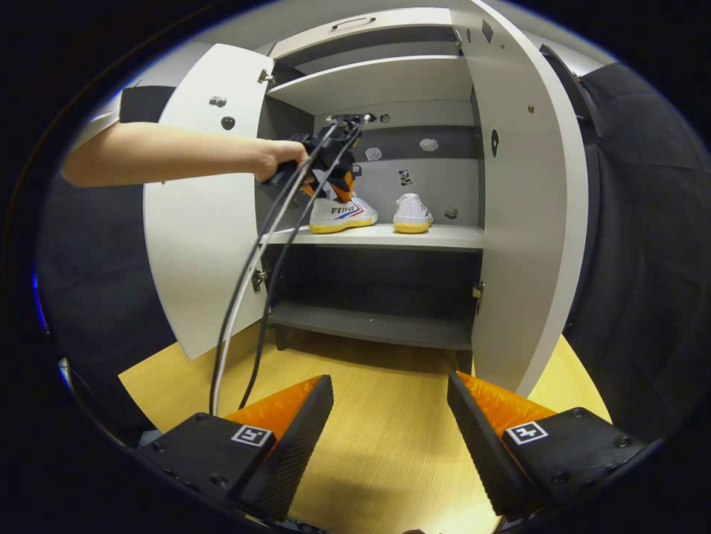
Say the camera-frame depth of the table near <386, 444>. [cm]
Depth: 28.1cm.
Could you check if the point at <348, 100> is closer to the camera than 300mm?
no
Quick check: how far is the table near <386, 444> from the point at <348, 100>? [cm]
About 91.5cm, straight-line.
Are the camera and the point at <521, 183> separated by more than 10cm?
yes
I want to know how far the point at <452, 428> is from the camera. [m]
I'd say 0.291m.
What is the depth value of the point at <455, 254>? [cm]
Around 59.3cm.
